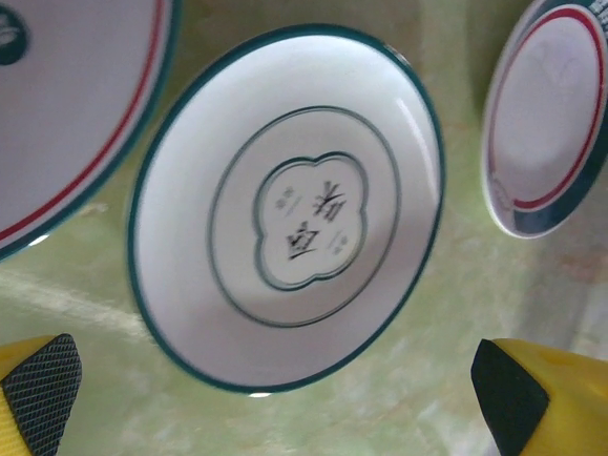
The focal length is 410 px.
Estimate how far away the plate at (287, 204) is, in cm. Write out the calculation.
Real span ≈ 17.2 cm
Edges: (204, 381), (367, 36)
Span in pixels = √((367 − 204)² + (381 − 36)²) = 382 px
Distance from the camera = focal length × real span / span in pixels = 410 × 17.2 / 382 = 18.5 cm
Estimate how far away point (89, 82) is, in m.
0.139
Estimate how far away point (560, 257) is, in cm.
38.5
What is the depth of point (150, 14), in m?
0.138
